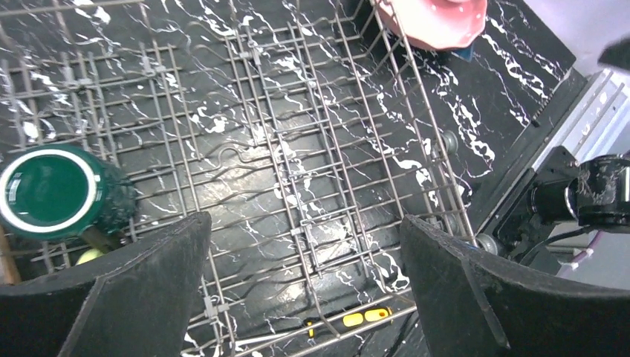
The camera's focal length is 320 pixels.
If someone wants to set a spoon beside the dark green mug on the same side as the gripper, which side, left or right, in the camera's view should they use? right
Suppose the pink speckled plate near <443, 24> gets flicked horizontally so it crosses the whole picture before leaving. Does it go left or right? left
